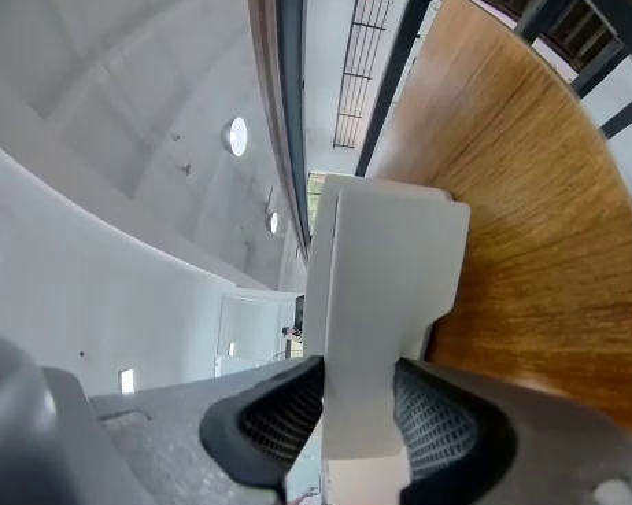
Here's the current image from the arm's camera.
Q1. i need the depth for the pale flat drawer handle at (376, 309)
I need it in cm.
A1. 9.2

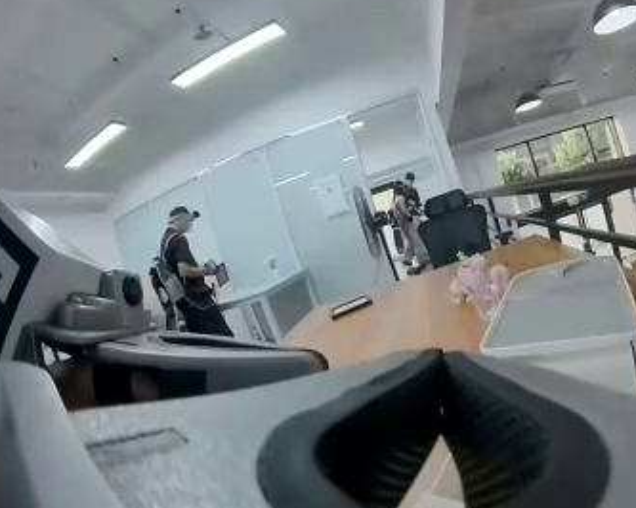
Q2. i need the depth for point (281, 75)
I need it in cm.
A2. 366.0

